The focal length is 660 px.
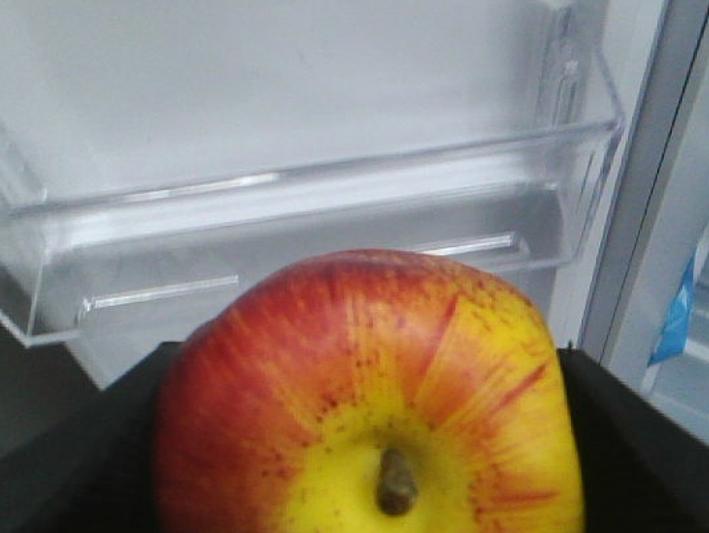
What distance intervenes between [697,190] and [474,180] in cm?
13.2

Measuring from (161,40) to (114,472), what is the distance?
0.26 meters

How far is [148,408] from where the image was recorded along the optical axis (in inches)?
3.75

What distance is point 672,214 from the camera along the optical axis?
0.38 m

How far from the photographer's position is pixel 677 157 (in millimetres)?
347

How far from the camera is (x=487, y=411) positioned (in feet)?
0.29

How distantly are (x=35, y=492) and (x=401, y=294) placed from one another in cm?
4.9

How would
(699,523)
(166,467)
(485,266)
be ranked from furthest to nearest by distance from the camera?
(485,266)
(166,467)
(699,523)

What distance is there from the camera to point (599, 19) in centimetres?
28.3

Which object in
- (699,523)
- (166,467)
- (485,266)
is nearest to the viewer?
(699,523)

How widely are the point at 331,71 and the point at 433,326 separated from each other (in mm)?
251

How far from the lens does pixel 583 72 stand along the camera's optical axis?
297 millimetres

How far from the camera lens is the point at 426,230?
0.33m

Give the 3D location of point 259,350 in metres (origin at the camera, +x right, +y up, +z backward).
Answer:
(-0.013, -0.011, -0.091)

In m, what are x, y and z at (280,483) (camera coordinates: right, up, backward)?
(-0.009, -0.028, -0.087)

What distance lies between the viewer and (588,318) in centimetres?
49.7

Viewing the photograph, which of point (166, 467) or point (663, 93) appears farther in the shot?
point (663, 93)

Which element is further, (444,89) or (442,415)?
(444,89)

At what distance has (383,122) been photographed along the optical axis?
1.107 feet

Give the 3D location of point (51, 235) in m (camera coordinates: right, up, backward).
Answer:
(-0.155, 0.016, -0.344)

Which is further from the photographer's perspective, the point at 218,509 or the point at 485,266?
the point at 485,266

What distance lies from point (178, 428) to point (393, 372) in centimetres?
3.2

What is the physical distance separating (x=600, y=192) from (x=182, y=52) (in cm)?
20.4
